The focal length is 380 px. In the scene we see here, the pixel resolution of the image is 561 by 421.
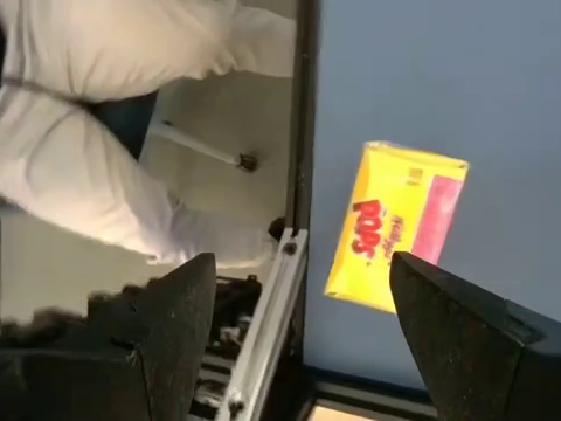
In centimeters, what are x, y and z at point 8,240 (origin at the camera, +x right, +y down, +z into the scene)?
(-109.5, 12.1, 149.8)

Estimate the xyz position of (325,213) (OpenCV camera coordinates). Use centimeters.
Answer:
(3.5, 0.2, 29.3)

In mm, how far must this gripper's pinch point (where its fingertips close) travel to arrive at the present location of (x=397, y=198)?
62

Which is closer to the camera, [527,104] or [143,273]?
[527,104]

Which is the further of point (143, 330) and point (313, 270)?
point (313, 270)

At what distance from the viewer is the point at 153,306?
0.072 metres

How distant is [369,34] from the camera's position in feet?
0.897

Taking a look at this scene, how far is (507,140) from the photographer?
0.812 feet

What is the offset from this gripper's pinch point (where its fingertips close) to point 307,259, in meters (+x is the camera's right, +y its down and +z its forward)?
(0.013, 0.021, 0.193)

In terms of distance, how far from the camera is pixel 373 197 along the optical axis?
156mm

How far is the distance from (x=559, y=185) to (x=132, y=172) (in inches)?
25.96

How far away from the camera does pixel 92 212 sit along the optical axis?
26.30 inches

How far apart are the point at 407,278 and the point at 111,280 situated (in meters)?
1.410

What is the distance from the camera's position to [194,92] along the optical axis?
4.045ft

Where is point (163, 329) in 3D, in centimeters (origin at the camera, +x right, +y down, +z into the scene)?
(-2.1, 2.1, 6.8)

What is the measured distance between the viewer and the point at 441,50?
0.846 ft

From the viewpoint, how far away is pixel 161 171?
129.2 centimetres

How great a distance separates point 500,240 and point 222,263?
75.0 cm

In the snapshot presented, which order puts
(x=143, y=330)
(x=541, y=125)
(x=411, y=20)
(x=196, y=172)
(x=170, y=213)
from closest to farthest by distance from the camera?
(x=143, y=330) → (x=541, y=125) → (x=411, y=20) → (x=170, y=213) → (x=196, y=172)

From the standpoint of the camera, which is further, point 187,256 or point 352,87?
point 187,256

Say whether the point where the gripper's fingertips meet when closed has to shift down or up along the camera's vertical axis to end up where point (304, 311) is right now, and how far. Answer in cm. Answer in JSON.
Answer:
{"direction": "down", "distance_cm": 6.3}

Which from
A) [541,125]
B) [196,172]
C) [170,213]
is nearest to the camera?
[541,125]

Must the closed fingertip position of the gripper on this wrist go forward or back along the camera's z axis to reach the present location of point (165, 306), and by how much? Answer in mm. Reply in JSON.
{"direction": "back", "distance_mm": 38}

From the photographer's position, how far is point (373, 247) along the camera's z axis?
6.17 inches

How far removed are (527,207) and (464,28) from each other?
12.5 centimetres

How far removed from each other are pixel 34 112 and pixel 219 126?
672mm

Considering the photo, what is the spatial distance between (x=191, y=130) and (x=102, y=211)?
62.9 cm
